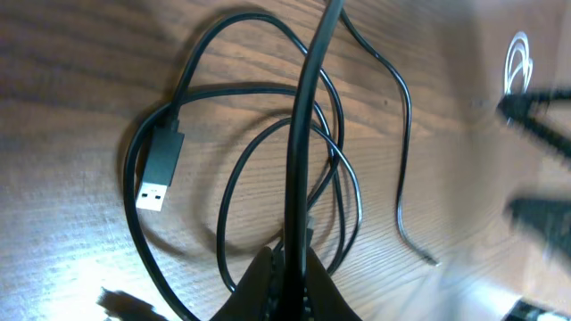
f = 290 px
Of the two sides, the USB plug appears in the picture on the left.
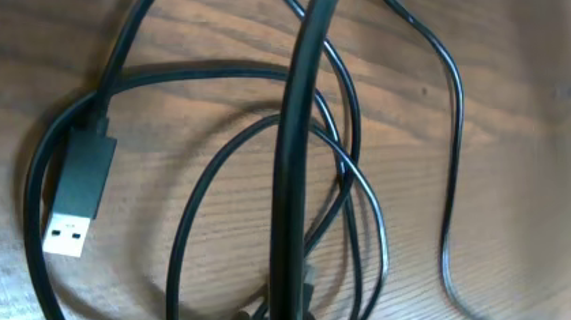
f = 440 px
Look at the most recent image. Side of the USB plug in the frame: left.
